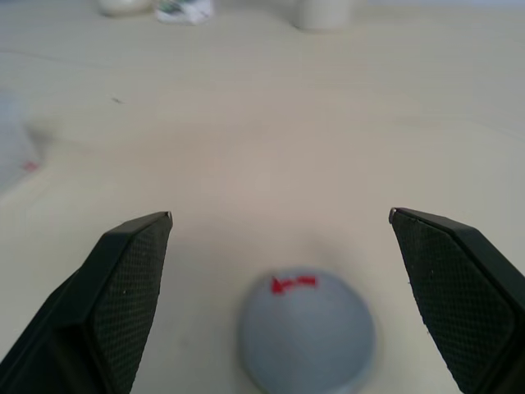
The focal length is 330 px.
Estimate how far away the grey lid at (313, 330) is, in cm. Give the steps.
Actual size ~ 5.4 cm
Edges: (237, 330), (375, 330)
Size in the image = 375 - 237 = 138 px
Distance from the camera = focal length * actual size / size in the image = 330 * 5.4 / 138 = 12.9 cm
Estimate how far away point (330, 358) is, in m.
0.119
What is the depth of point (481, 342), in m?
0.063
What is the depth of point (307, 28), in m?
0.439
